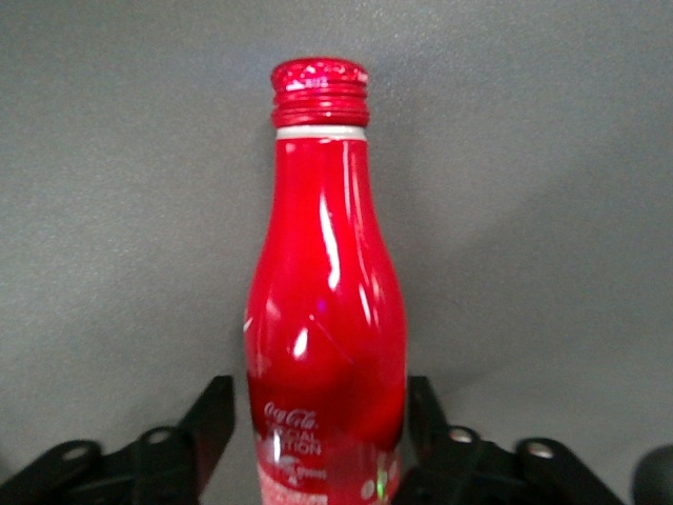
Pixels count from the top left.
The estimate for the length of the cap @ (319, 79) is 27 mm.
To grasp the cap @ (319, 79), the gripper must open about 19 mm.
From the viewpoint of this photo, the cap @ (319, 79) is 112 mm away.
